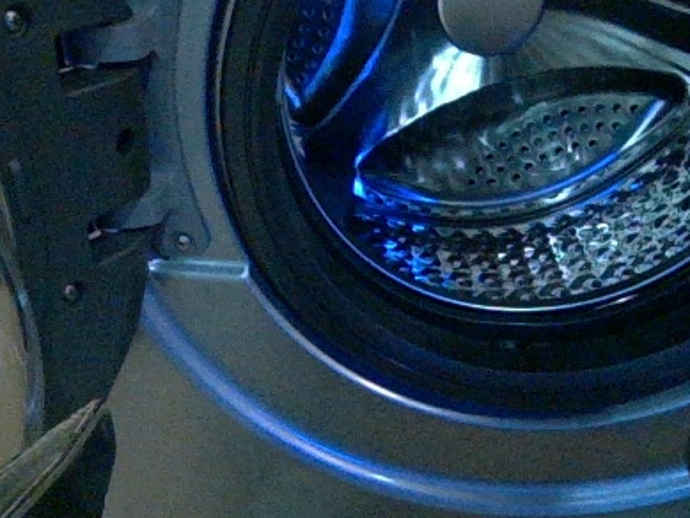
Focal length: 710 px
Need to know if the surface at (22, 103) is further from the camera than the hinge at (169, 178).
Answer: no
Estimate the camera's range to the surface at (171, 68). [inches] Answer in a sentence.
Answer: The camera is separated from the surface at (171, 68) by 13.6 inches.
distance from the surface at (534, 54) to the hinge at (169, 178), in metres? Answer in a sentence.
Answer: From the surface at (534, 54) to the hinge at (169, 178) it is 0.516 metres.
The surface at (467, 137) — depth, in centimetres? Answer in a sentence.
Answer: From the viewpoint of this photo, the surface at (467, 137) is 80.4 centimetres away.
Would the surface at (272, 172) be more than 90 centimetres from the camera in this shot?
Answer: no
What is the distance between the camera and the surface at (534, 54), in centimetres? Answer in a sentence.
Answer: The camera sees the surface at (534, 54) at a depth of 76.1 centimetres.
